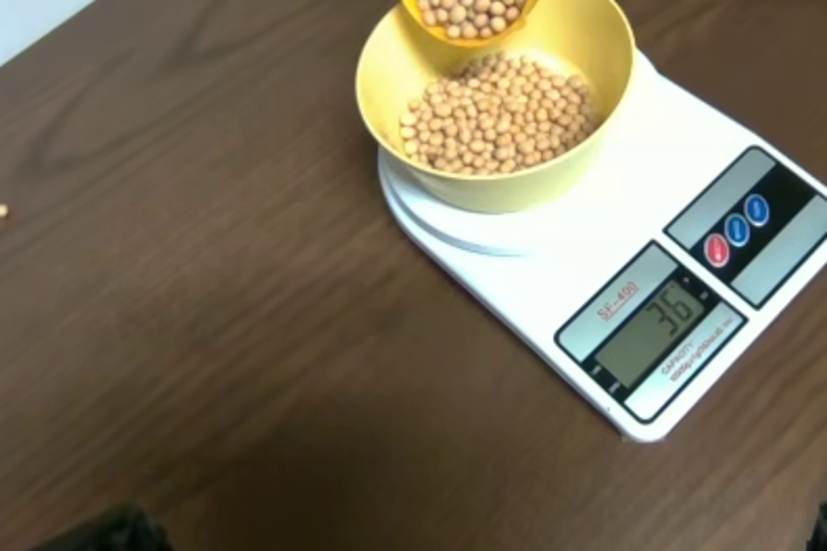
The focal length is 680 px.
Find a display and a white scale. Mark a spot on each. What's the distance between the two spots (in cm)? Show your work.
Display: pixel (669, 314), depth ≈ 29.6 cm
White scale: pixel (638, 276), depth ≈ 30.3 cm
Difference across the image ≈ 2.1 cm
Depth difference = 30.3 − 29.6 = 0.7 cm
Total distance = √(difference across the image² + depth difference²) = √(2.1² + 0.7²) = 2.2 cm
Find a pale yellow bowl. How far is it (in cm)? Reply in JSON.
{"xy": [577, 36], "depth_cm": 31.5}
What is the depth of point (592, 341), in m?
0.29
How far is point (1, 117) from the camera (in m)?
0.43
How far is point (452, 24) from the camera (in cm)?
28.1
